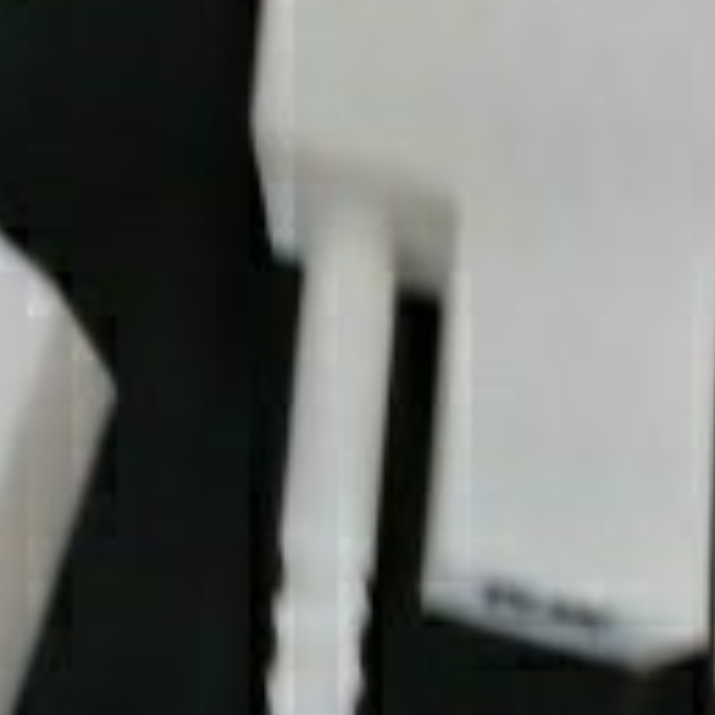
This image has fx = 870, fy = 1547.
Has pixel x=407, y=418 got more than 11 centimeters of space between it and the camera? yes
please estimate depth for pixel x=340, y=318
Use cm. 13.4 centimeters.
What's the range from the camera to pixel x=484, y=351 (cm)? 12.4 centimeters from the camera.
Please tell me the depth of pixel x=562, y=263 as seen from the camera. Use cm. 12.6 centimeters from the camera.
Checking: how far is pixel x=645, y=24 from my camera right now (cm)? 13.0 centimeters.
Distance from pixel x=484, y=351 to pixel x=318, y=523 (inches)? My estimate is 1.1 inches.
